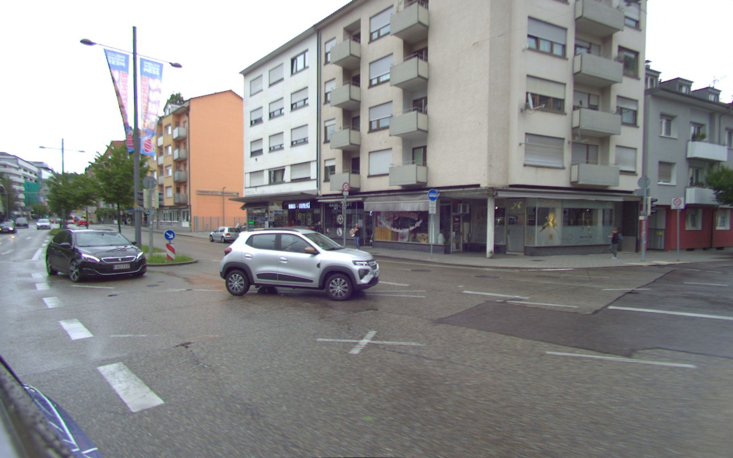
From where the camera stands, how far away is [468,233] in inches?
916

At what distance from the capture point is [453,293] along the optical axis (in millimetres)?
9214

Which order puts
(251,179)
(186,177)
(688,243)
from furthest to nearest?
(186,177), (251,179), (688,243)

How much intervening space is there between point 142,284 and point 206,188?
45.0 meters

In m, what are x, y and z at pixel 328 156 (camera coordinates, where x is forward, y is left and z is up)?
(28.48, 2.39, 5.16)

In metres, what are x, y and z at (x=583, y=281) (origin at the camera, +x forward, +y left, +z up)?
(11.48, -6.73, -1.58)

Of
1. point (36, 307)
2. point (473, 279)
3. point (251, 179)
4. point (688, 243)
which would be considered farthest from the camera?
point (251, 179)

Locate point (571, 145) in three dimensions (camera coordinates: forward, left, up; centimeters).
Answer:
(2064, -1140, 434)

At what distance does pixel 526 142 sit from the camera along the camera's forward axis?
63.7 feet

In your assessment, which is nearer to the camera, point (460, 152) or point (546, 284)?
point (546, 284)

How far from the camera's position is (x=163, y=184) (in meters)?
56.3

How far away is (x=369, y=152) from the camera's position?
2521 cm

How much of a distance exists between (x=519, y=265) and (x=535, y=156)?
6.16 meters

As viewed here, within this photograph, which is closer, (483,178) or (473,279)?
(473,279)

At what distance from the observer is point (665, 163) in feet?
82.2

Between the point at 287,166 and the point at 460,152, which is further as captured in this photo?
the point at 287,166

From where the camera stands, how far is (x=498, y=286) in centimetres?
1041

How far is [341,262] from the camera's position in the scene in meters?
7.91

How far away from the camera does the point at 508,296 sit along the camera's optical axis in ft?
28.5

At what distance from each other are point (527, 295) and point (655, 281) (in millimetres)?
6501

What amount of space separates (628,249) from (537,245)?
891 cm

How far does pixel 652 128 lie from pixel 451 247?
15147mm

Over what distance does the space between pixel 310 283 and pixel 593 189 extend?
2051 cm
